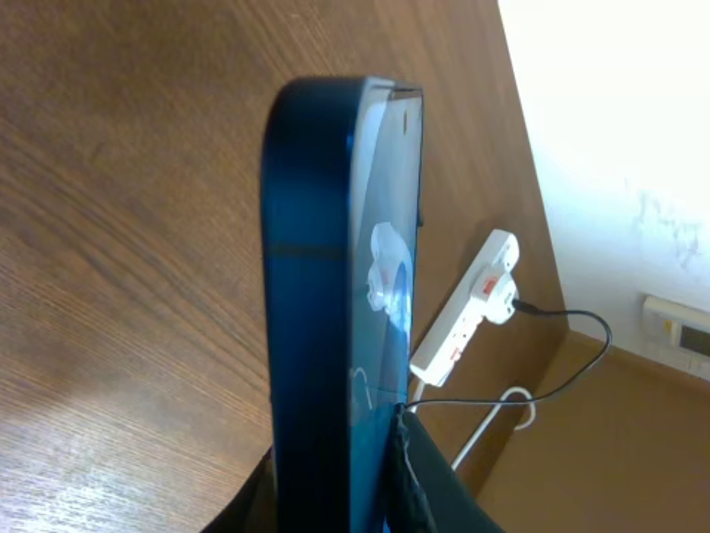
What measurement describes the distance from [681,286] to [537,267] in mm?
189

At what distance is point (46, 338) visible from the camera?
0.864ft

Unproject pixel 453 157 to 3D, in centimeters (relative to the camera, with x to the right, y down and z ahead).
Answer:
(10.0, -11.0, 48.8)

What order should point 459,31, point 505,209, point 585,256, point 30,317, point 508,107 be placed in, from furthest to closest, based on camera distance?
point 585,256 → point 505,209 → point 508,107 → point 459,31 → point 30,317

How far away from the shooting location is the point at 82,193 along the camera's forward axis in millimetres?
255

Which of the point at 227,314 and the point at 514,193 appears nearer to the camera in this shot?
the point at 227,314

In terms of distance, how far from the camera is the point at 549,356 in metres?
0.92

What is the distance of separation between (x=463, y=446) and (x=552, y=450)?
0.23 m

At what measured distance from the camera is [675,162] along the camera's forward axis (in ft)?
1.62

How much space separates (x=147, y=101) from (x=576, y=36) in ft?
1.27

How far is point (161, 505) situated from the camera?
13.99 inches

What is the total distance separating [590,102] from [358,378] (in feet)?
1.75

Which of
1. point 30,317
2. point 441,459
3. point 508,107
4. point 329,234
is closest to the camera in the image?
point 329,234

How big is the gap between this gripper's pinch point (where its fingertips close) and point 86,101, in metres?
0.23

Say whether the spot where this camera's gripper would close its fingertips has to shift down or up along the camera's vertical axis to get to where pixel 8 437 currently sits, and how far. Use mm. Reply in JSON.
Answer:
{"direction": "down", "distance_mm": 61}

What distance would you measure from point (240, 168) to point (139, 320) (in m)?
0.12

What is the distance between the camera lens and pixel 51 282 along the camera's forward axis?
256mm

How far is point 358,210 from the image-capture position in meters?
0.05

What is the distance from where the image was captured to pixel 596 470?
81.7 cm

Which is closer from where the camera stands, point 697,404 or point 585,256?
point 585,256

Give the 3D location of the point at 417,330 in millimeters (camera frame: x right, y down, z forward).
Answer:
(70, 72, 540)

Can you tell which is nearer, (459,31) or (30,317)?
(30,317)

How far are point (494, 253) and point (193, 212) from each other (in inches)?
14.97

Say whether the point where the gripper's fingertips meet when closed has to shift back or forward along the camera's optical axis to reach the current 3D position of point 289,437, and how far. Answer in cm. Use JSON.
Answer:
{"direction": "back", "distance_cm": 3.6}

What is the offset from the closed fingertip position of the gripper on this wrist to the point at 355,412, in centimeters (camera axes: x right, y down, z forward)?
(0.1, -1.6, -3.6)

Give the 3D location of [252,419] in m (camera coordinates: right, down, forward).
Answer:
(-0.085, 0.126, 0.396)

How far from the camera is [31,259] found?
9.72 inches
